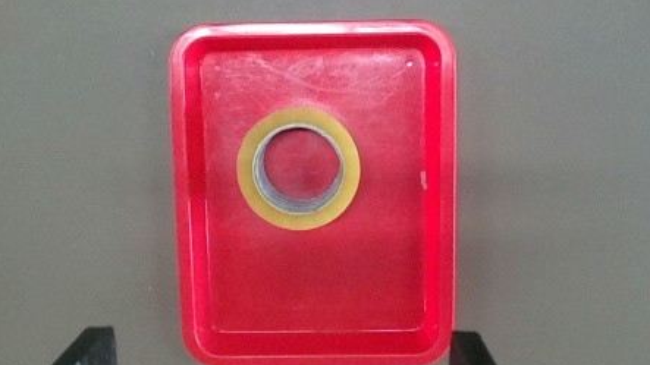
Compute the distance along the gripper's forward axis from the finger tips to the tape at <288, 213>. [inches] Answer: About 14.2 inches, forward only.
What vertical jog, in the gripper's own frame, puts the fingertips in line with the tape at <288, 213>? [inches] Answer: For the arm to point straight at the tape at <288, 213>, its up/down shift in the gripper frame is 2.0 inches down.
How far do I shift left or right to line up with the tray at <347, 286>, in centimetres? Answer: For the tray at <347, 286>: 3.5 centimetres to the right.
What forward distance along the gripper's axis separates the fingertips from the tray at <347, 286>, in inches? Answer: That'd be 15.7 inches.
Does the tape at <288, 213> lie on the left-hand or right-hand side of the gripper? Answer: It's left for the tape at <288, 213>.
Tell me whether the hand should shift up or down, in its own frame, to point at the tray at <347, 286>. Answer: In the gripper frame, the vertical direction toward the tray at <347, 286> is down.
